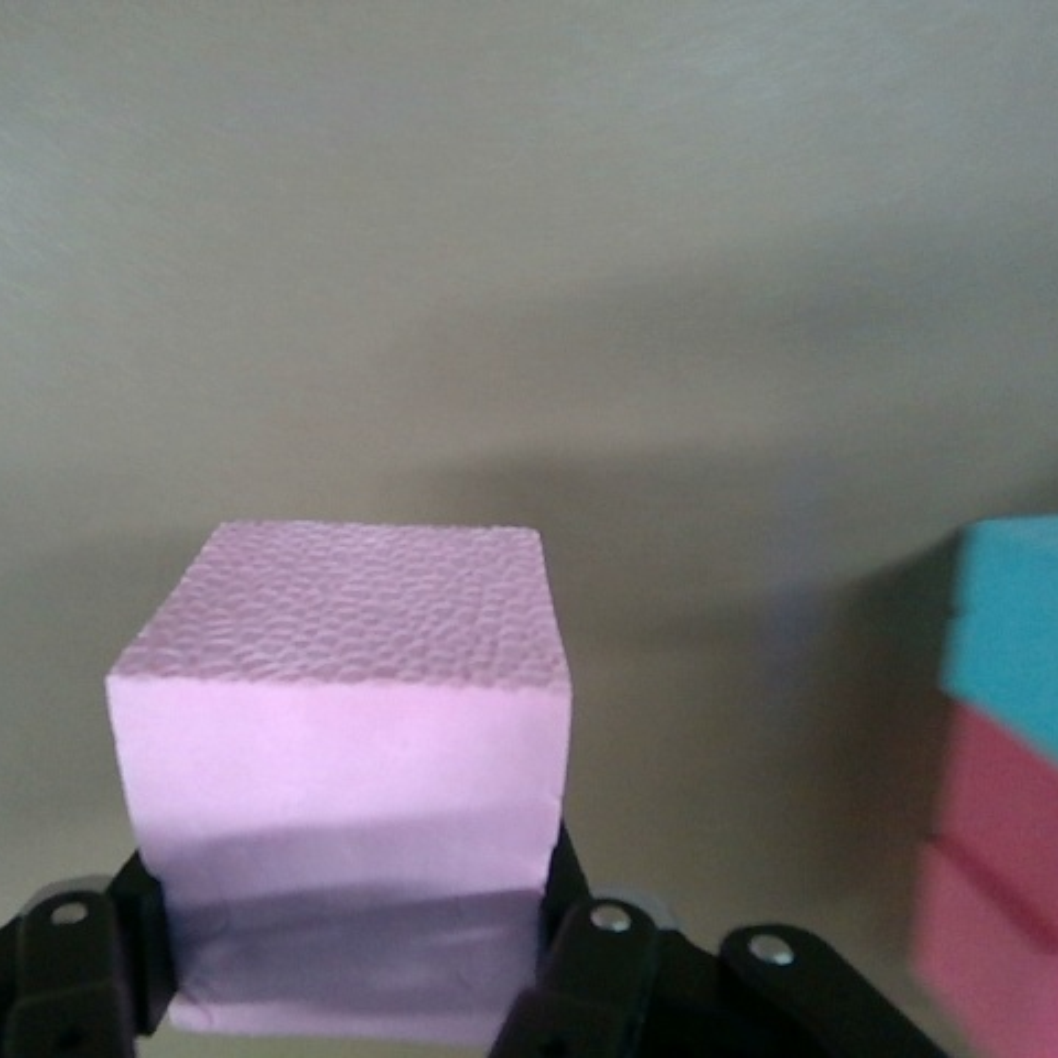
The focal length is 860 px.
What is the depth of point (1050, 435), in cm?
27.2
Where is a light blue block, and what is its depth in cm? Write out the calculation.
Pixel: (1032, 651)
Opposite edges: (1030, 519), (1030, 743)
Apparent size = 743 - 519 = 224 px
Real size ≈ 7.1 cm
Depth = focal length · real size / apparent size = 860 · 7.1 / 224 = 27.3 cm
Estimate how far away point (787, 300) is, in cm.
25.4
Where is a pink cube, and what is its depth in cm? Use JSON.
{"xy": [1026, 997], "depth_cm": 27.0}
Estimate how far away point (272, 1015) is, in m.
0.130
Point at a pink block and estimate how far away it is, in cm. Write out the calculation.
Pixel: (340, 704)
Opposite edges: (121, 775), (562, 789)
Apparent size = √((562 - 121)² + (789 - 775)²) = 441 px
Real size ≈ 5.9 cm
Depth = focal length · real size / apparent size = 860 · 5.9 / 441 = 11.5 cm
